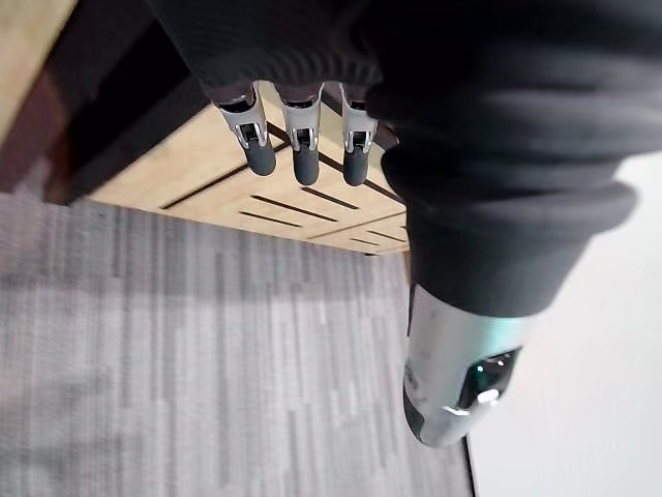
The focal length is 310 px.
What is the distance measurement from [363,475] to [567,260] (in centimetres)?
124.8

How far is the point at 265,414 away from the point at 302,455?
0.603 ft

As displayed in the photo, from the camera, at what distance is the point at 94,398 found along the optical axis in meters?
0.547

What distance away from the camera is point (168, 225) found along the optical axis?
2.351ft

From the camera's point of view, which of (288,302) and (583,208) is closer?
(583,208)

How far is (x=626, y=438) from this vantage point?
1.309 meters

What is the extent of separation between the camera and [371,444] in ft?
3.721

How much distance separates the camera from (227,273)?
0.798 m

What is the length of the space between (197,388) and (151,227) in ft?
1.210

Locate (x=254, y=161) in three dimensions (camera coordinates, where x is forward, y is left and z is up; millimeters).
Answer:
(162, 44, 50)

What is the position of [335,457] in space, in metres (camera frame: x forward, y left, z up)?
(0.977, 0.013, -0.617)

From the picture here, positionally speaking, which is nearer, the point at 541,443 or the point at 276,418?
the point at 276,418

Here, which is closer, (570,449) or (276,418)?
(276,418)

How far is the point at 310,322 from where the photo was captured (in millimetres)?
989

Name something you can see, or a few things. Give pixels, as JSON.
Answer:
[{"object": "wooden stand", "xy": [238, 191]}]

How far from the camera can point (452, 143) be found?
0.057 metres

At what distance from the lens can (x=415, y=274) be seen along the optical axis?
0.275 ft

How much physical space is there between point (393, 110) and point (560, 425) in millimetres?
1937
